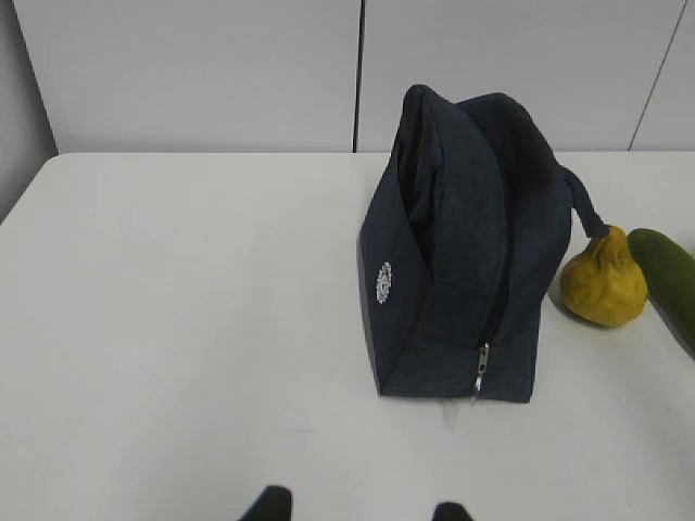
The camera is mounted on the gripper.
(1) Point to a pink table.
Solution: I can't spot any pink table.
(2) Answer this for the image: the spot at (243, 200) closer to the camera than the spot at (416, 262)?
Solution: Nope.
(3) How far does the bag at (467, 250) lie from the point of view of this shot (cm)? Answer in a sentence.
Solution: Seen from the camera, the bag at (467, 250) lies at a depth of 30.9 centimeters.
